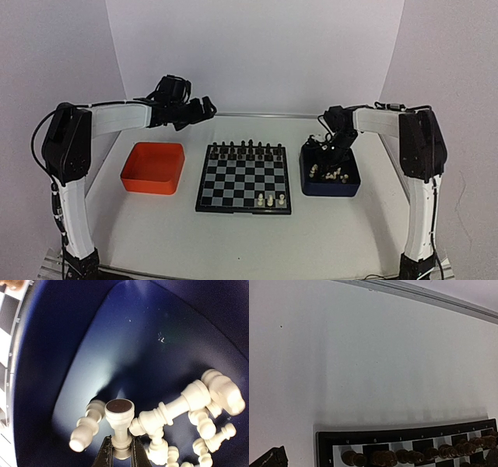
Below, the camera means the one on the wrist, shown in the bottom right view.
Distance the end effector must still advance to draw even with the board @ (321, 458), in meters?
About 0.08 m.
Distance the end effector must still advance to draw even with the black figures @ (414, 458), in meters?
About 0.08 m.
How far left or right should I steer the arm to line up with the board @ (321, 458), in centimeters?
Should be 7 cm left.
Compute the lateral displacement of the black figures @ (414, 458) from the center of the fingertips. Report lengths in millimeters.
It's 27 mm right.
